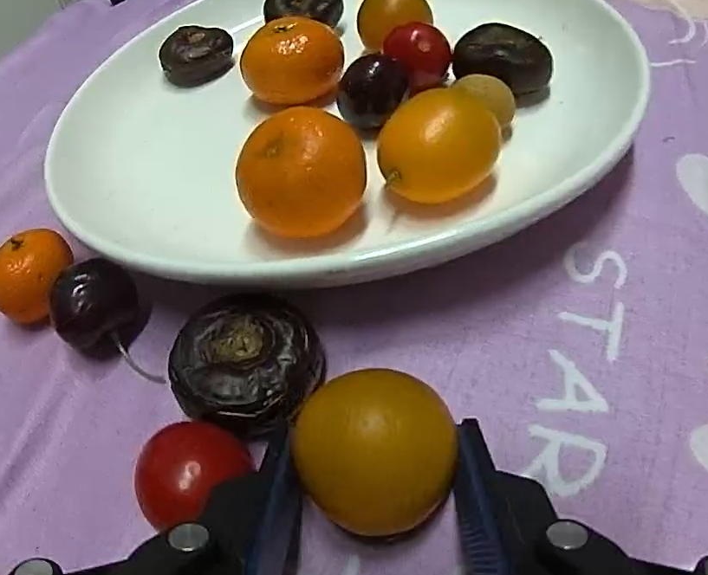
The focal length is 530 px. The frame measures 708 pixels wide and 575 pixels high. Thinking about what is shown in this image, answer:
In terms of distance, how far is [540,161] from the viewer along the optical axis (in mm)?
174

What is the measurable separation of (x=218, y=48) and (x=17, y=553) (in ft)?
0.785

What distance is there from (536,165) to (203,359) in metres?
0.124

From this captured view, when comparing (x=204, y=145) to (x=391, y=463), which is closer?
(x=391, y=463)

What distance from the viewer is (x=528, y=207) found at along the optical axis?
0.412ft

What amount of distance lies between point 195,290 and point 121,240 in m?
0.031

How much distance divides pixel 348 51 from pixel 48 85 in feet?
0.801

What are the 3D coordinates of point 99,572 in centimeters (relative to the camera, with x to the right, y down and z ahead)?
(-4.4, 4.7, 7.3)

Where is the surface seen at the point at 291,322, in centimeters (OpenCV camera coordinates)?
(-1.6, 0.9, 13.6)

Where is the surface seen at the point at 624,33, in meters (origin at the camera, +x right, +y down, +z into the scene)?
(0.109, -0.105, 0.180)

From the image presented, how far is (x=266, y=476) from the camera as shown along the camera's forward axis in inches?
3.91

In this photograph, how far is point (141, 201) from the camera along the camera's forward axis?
199 millimetres

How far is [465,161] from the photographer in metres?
0.152

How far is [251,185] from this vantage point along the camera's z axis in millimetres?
152

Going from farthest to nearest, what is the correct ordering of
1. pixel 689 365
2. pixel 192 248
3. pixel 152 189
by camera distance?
1. pixel 152 189
2. pixel 192 248
3. pixel 689 365

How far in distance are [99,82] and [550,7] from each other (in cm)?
22.9

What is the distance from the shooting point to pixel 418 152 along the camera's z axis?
0.498 ft

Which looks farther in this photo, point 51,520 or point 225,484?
point 51,520

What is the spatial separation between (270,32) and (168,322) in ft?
0.422

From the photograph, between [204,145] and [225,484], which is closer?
[225,484]

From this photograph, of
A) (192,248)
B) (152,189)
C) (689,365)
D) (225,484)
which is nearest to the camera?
(225,484)

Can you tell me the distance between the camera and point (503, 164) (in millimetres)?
178

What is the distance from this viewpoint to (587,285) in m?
0.151
